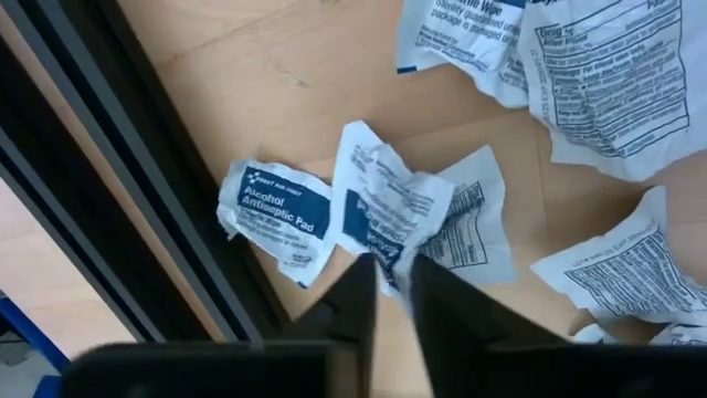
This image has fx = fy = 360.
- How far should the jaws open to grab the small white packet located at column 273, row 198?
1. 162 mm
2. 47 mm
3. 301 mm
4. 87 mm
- 2
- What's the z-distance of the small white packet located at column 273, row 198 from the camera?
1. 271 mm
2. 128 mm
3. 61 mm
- 2
